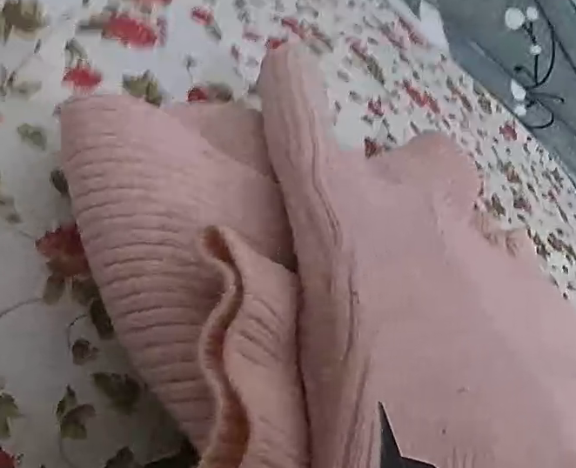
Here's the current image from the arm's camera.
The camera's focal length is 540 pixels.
[request] Say which is more distant from the camera: the sweater located at (428, 304) or the surface at (169, 286). Tell me briefly.
[reply] The more distant is the sweater located at (428, 304).
[request] Camera-to-surface at (252, 399) range? Tell me briefly.
[reply] About 93mm.
[request] Can you tell how far the surface at (332, 241) is from the camera? Tell me briefly.
[reply] It's roughly 120mm from the lens.
[request] Compared with the surface at (252, 58), is the surface at (96, 335) farther from the camera? (yes/no)
[reply] No
[request] Looking at this photo, would you say the surface at (376, 77) is nearer to the camera than the surface at (146, 94)? (yes/no)
[reply] No
